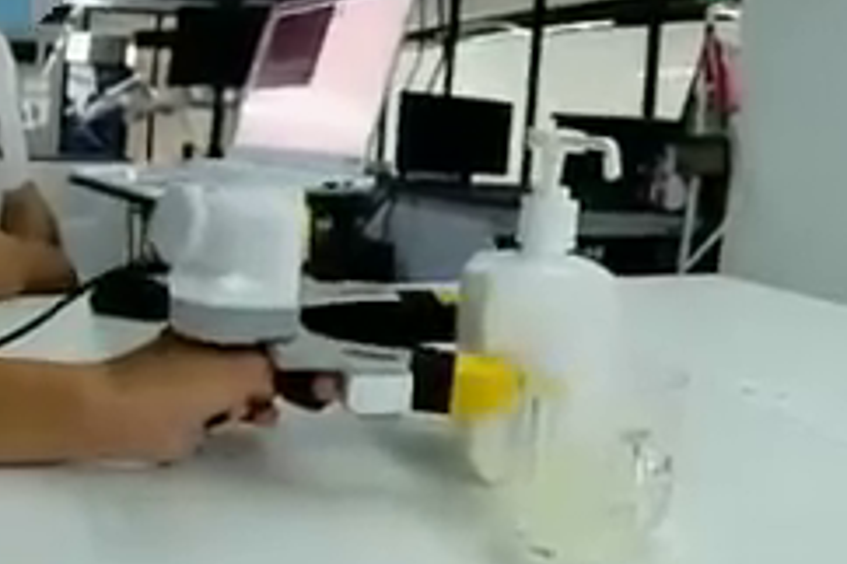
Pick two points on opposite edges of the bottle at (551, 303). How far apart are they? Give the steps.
Real size ≈ 8.5 cm
Opposite edges: (460, 303), (617, 303)
Size in the image = 617 - 460 = 157 px
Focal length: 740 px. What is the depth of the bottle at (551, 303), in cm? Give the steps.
Distance from the camera = focal length × real size / size in the image = 740 × 8.5 / 157 = 40.1 cm
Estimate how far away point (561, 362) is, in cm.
37.3
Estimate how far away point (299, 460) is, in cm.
38.8
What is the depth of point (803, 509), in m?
0.354
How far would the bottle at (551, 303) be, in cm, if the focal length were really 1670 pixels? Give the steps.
Distance from the camera = focal length × real size / size in the image = 1670 × 8.5 / 157 = 90.4 cm
